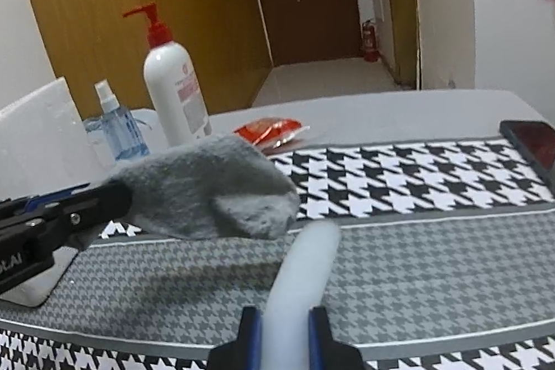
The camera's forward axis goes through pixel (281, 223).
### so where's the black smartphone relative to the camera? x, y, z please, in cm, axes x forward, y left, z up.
(28.6, -28.7, 9.5)

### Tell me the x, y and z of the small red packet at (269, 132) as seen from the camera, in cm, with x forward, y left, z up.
(36.8, 1.6, 10.7)

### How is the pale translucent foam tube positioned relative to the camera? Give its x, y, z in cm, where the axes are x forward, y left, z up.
(14.2, -0.9, -1.8)

